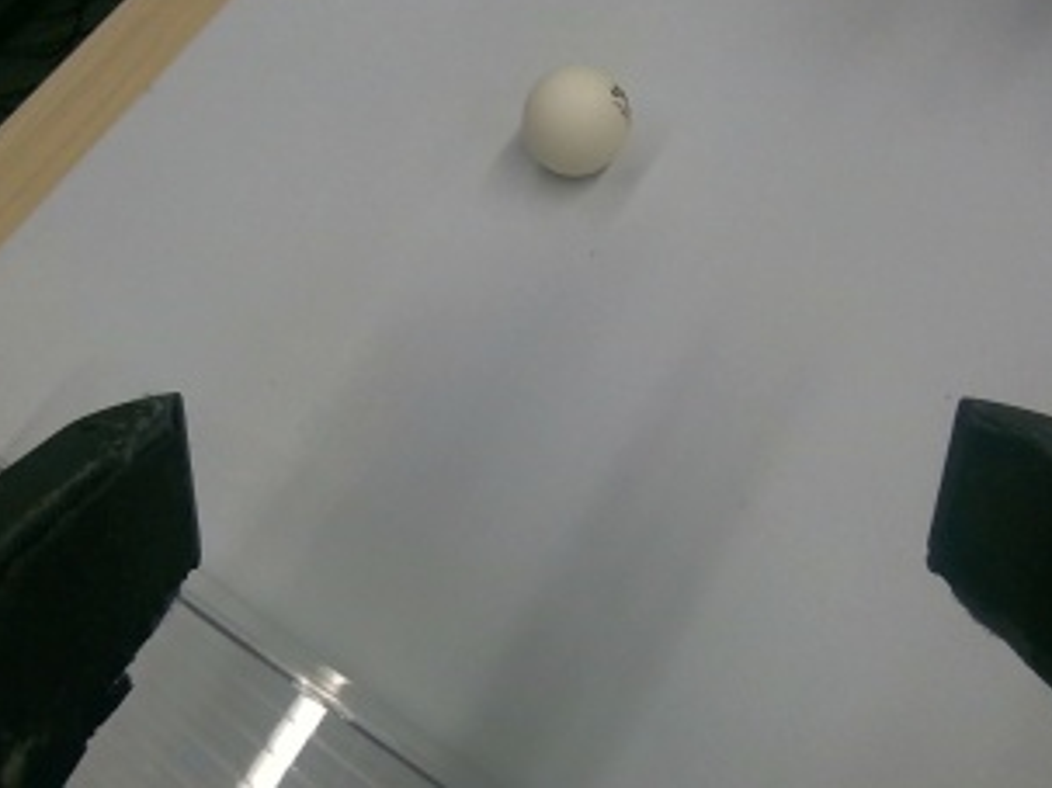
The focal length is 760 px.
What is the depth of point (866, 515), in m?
0.228
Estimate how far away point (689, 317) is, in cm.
26.8
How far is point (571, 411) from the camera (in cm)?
26.2
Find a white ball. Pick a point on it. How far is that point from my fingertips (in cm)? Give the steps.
Where the fingertips would meet: pixel (560, 422), depth ≈ 11.4 cm
White ball: pixel (574, 116), depth ≈ 27.1 cm
Ahead = object depth - fingertip depth = 27.1 - 11.4 = 15.7 cm
Right of the fingertips ≈ 1.8 cm
Down from the fingertips ≈ -10.0 cm
Distance = sqrt(ahead^2 + right^2 + down^2) = sqrt(15.7^2 + 1.8^2 + (-10.0)^2) = 18.7 cm
